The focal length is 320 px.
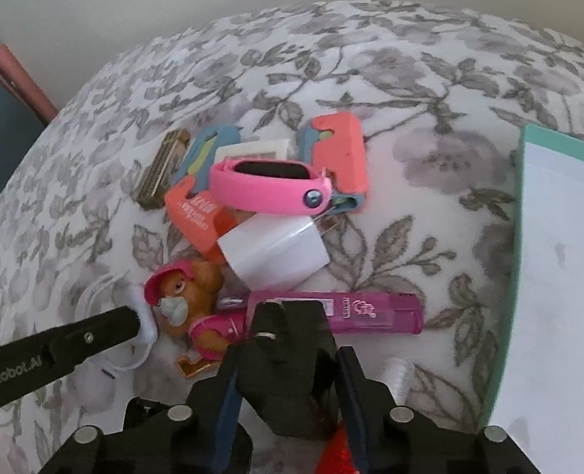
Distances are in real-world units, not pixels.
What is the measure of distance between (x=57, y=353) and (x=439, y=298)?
0.166m

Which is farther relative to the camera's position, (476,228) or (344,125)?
(344,125)

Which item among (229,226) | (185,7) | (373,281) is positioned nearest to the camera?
(373,281)

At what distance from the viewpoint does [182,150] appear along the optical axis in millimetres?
260

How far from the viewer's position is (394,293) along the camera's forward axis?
139mm

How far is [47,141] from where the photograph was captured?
478 mm

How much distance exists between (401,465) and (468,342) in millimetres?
92

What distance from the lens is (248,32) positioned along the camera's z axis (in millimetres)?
380

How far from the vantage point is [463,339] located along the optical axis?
12.9 cm

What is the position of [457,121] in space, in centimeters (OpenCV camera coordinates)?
(11.6, -8.4, 19.3)

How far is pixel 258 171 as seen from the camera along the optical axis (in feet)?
0.546

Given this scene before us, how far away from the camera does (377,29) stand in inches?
11.41

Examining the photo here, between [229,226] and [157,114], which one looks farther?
[157,114]

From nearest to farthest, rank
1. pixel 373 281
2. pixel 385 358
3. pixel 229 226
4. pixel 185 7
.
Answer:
pixel 385 358 < pixel 373 281 < pixel 229 226 < pixel 185 7

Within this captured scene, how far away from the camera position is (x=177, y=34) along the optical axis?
1.653 ft

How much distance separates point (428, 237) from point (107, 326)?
171mm

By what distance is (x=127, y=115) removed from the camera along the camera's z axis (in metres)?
0.362

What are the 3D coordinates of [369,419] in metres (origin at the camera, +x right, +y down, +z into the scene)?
(0.020, 0.046, 0.071)

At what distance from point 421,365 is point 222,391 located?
93 millimetres

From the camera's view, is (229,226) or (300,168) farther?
(229,226)

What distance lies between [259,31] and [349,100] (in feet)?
0.792

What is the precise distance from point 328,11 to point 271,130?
0.258 meters

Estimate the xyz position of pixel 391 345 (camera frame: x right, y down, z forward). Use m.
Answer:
(0.047, 0.050, 0.138)
